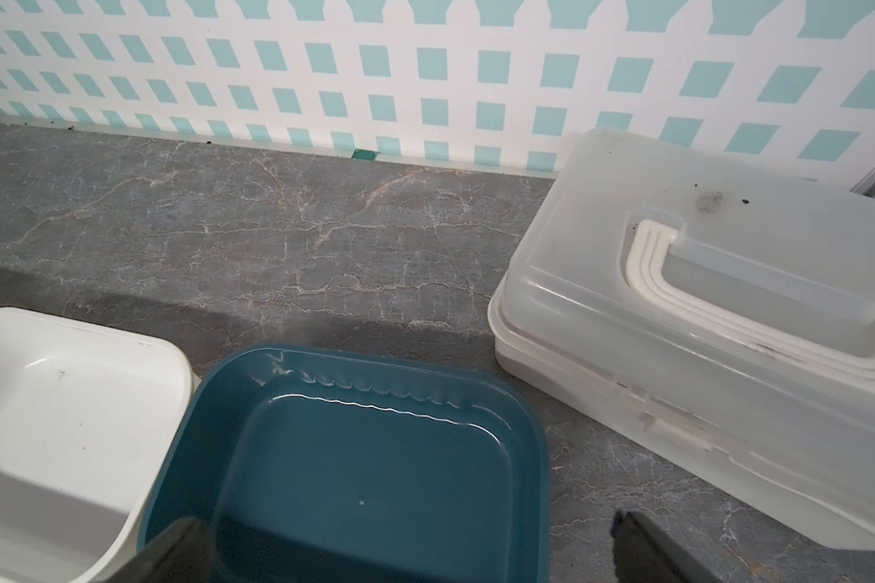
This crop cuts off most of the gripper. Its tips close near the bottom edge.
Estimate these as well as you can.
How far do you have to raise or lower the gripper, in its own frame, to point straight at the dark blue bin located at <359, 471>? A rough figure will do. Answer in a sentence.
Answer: In the end effector's frame, the vertical correction needed to align with the dark blue bin located at <359, 471> is 0.15 meters down.
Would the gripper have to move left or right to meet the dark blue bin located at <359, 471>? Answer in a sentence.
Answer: To center on the dark blue bin located at <359, 471>, the arm must translate left.
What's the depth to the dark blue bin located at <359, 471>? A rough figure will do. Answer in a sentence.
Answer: The range from the camera to the dark blue bin located at <359, 471> is 0.32 meters.
